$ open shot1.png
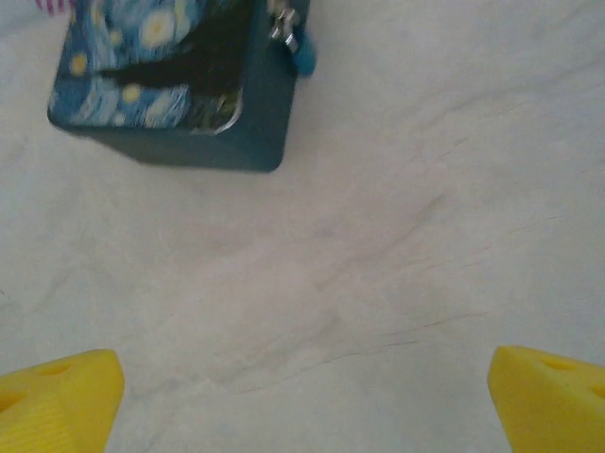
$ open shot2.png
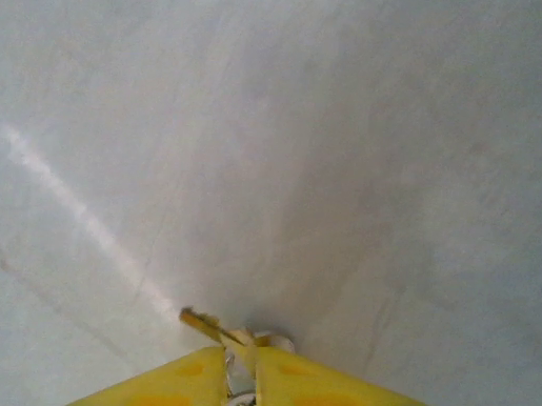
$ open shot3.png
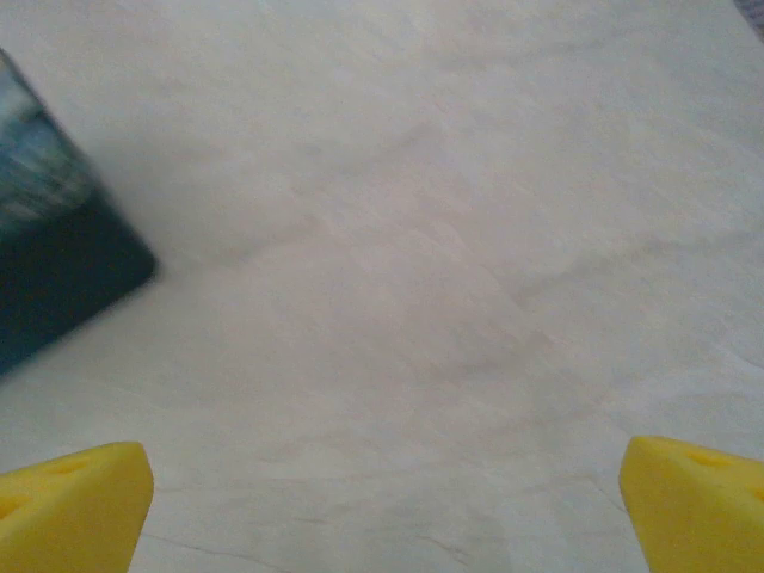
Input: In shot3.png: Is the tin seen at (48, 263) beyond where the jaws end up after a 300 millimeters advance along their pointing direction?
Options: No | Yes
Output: No
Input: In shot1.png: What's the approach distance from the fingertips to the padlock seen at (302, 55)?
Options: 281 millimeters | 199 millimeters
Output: 199 millimeters
